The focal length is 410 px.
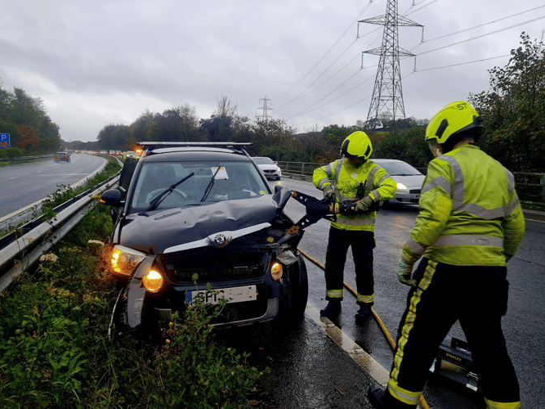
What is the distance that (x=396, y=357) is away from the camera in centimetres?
226

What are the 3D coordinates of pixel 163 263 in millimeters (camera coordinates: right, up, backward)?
(-759, -411, -2825)

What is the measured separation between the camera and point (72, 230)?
5834 millimetres

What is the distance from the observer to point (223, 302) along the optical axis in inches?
95.0

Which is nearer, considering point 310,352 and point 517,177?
point 310,352

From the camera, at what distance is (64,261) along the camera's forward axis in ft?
14.7

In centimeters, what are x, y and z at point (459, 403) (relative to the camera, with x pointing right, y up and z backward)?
(123, -130, -264)

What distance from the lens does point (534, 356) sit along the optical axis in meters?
3.31

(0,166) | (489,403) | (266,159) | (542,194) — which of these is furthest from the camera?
(0,166)

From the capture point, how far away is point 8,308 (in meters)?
3.12

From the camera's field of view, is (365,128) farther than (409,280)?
Yes

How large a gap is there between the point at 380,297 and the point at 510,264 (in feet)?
9.21

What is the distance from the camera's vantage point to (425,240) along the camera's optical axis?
2.17 meters

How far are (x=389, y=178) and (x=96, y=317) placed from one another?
2881 mm

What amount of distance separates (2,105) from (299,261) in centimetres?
7378

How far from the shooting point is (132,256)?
2822 millimetres

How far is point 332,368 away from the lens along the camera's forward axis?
303cm

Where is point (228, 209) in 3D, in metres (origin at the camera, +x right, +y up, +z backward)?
(-0.36, -0.04, -3.31)

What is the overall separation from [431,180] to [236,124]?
5251cm

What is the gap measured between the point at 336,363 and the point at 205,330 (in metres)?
1.26

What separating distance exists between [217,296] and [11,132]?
7056 centimetres

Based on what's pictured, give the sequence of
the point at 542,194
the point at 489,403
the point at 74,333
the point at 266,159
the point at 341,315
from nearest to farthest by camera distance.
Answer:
the point at 489,403 → the point at 74,333 → the point at 341,315 → the point at 542,194 → the point at 266,159

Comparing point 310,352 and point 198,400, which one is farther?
point 310,352
